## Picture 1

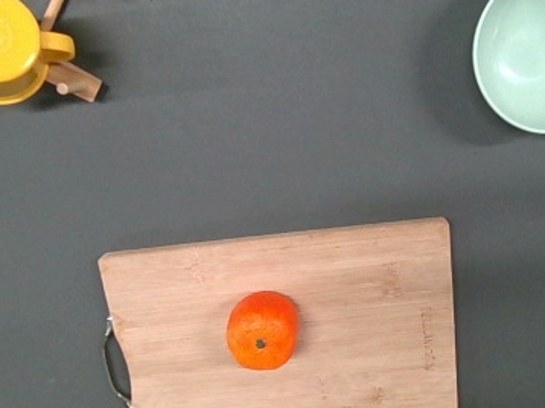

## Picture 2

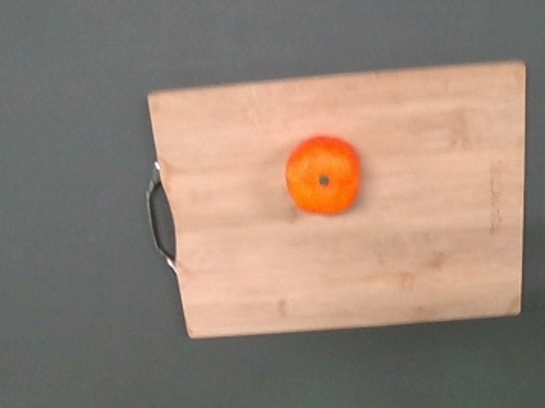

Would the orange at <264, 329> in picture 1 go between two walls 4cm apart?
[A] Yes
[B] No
B

